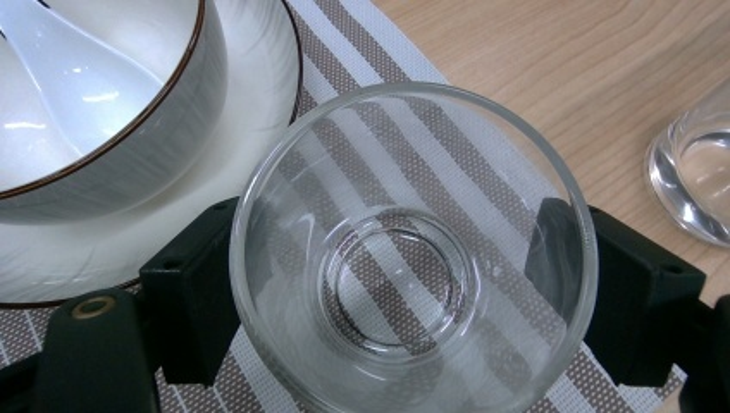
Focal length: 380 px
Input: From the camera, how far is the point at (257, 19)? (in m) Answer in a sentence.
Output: The point at (257, 19) has a depth from the camera of 0.179m.
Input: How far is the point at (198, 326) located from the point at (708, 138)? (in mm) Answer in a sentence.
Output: The vector from the point at (198, 326) to the point at (708, 138) has a length of 214mm.
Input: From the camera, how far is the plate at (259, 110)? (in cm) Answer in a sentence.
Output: Seen from the camera, the plate at (259, 110) lies at a depth of 17.5cm.
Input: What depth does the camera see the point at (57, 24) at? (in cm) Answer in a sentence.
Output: The point at (57, 24) is at a depth of 13.6cm.
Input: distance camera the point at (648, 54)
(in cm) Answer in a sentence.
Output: The depth of the point at (648, 54) is 19.0cm.
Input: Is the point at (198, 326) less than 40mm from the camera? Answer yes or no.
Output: No.
